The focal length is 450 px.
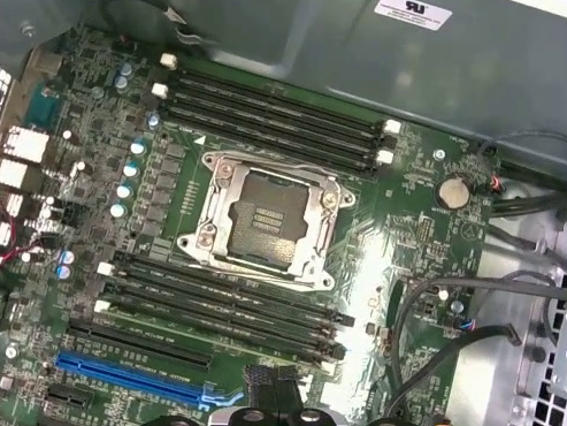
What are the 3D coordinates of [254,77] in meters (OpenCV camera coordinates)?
(-0.019, -0.091, 0.303)

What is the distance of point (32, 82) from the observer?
263mm

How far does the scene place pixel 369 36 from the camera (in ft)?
0.748

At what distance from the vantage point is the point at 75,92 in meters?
0.285

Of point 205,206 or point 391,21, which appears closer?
point 391,21

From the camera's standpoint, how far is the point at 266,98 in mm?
297

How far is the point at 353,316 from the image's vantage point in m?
0.294

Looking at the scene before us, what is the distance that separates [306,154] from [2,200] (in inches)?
7.42

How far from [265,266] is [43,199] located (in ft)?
0.478

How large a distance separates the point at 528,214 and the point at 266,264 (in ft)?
0.639

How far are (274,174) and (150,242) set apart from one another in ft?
0.295

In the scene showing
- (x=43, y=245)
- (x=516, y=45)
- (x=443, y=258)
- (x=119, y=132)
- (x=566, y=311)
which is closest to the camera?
(x=516, y=45)

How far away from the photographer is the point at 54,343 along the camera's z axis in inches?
10.57

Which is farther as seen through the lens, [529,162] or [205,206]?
[529,162]

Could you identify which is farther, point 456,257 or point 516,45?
point 456,257

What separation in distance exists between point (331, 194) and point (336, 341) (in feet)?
0.307

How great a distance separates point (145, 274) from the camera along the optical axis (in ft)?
0.906

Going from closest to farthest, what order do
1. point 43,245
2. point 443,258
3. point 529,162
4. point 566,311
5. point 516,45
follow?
point 516,45 → point 566,311 → point 43,245 → point 443,258 → point 529,162

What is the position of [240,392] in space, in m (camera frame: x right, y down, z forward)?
(-0.026, 0.110, 0.277)

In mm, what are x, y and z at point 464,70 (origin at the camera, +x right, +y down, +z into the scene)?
(92, -72, 237)

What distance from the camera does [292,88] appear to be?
12.01 inches

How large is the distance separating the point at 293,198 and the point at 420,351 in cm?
12.8

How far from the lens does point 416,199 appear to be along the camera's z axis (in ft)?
1.010
